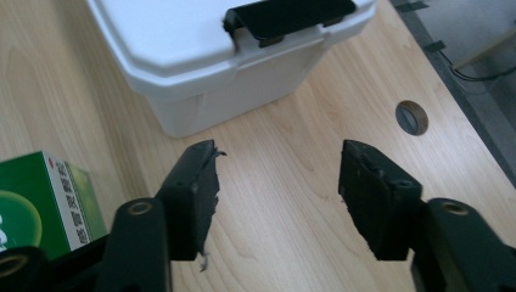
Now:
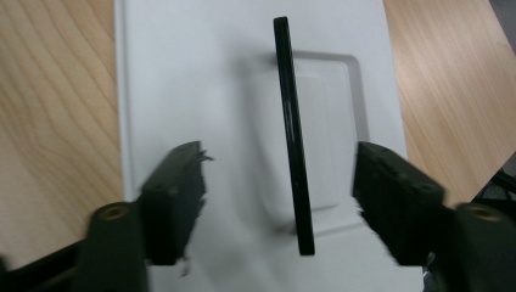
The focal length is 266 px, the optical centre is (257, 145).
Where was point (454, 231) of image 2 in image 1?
on the gripper
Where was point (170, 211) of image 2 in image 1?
on the gripper
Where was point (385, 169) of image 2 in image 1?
on the gripper
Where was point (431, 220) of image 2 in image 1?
on the gripper
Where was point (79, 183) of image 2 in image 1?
out of view
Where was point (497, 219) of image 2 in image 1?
on the gripper
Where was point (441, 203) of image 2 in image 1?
on the gripper
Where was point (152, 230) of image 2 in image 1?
on the gripper
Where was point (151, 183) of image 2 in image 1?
on the gripper
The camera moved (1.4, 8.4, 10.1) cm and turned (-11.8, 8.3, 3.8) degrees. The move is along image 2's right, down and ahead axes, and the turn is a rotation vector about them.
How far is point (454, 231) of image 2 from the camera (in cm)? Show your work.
Same point in image 1: it moves with the camera, so can't triangulate
Depth ~ 6.0 cm
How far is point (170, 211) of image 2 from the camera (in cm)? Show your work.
Same point in image 1: it moves with the camera, so can't triangulate
Depth ~ 6.9 cm
